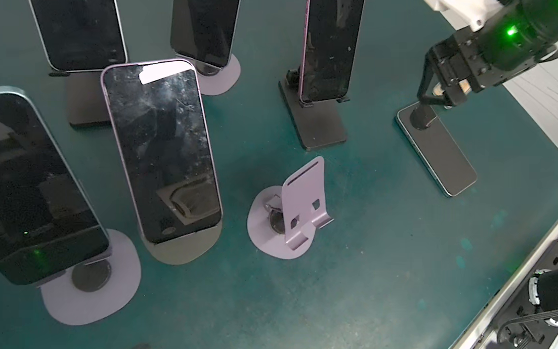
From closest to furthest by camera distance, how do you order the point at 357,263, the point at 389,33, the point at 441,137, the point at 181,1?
the point at 181,1 < the point at 357,263 < the point at 441,137 < the point at 389,33

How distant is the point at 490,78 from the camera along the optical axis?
1.093ft

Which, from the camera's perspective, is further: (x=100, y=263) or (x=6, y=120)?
(x=100, y=263)

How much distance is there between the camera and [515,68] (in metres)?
0.33

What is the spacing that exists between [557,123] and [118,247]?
2.459 feet

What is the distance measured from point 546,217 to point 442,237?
0.21 metres

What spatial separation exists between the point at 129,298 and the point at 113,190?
0.11 metres

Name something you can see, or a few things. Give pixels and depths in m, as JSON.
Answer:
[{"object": "empty lilac phone stand", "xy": [295, 212], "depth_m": 0.344}]

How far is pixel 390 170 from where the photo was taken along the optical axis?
479 millimetres

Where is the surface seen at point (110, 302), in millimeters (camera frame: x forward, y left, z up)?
(354, 161, -116)

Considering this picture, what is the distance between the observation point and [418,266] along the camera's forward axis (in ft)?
1.40

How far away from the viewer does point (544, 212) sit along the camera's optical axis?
50.2 cm

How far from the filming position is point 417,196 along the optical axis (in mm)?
469

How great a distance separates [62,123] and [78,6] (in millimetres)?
125

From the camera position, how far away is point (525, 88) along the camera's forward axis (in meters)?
0.61

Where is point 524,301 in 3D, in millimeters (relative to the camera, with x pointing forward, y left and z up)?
(426, -335, -161)

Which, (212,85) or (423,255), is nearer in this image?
(423,255)

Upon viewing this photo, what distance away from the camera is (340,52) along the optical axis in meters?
0.41
